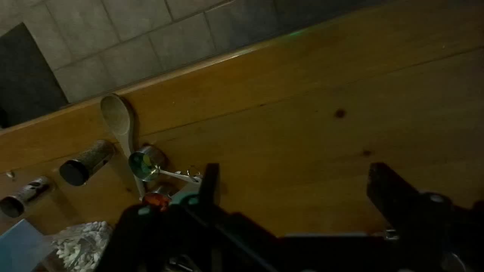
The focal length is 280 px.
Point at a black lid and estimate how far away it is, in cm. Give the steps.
Pixel: (73, 170)
Edges: (64, 163), (84, 183)
Apparent span = √((84 − 64)² + (183 − 163)²) = 28 px
Actual span ≈ 4.7 cm
Depth = focal length × actual span ÷ apparent span = 280 × 4.7 ÷ 28 = 47.0 cm
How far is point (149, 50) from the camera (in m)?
1.147
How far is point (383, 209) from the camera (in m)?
0.143
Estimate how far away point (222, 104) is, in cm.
43.5
